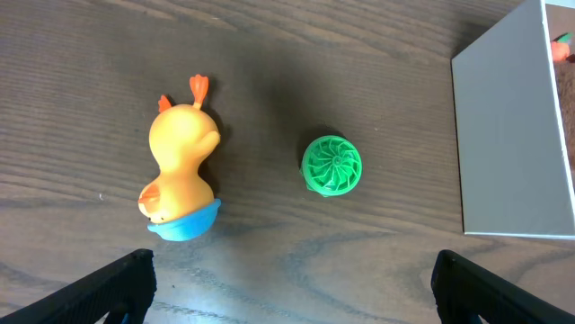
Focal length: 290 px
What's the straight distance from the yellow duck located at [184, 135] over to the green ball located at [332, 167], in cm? 11.9 cm
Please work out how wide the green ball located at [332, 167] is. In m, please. 0.052 m
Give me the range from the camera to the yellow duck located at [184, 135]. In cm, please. 21.6 cm
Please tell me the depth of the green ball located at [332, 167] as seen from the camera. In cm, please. 24.2 cm
